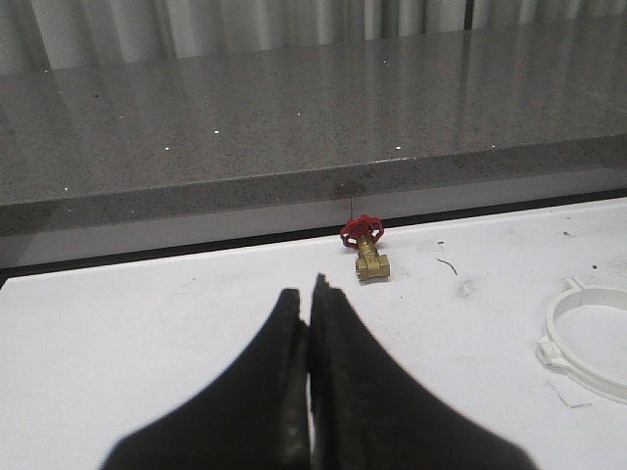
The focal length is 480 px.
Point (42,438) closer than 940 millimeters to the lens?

yes

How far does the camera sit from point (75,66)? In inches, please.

It's 41.5 inches away.

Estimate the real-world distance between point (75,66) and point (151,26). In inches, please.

It's about 7.4 inches.

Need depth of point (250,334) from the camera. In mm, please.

I'd say 470 millimeters.

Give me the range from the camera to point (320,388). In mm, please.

Depth: 93 millimeters.

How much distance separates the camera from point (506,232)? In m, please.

Roughly 0.587 meters from the viewpoint.

